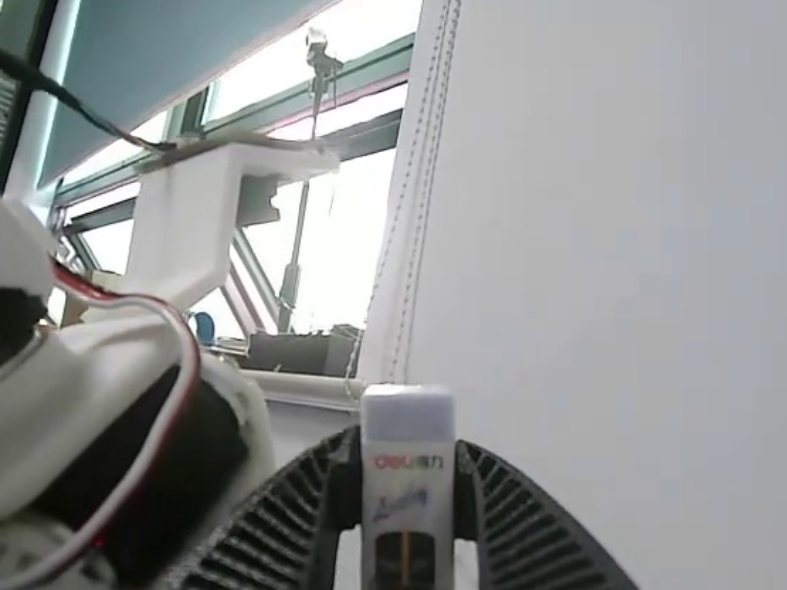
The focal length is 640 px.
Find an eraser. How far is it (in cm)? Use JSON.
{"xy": [407, 533], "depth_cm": 12.5}
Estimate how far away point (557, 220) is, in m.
0.567
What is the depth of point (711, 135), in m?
0.488
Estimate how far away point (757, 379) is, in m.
0.431
